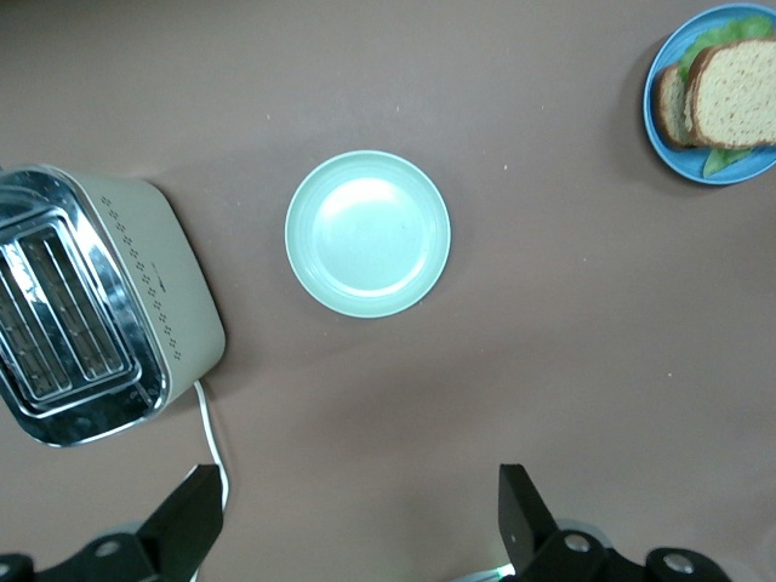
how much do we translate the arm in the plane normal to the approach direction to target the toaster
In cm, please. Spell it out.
left: twenty-four centimetres, up: one centimetre
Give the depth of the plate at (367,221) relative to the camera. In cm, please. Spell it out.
fifty-eight centimetres
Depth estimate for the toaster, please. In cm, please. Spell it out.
forty-two centimetres
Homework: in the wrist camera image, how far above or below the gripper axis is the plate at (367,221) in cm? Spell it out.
up: twelve centimetres
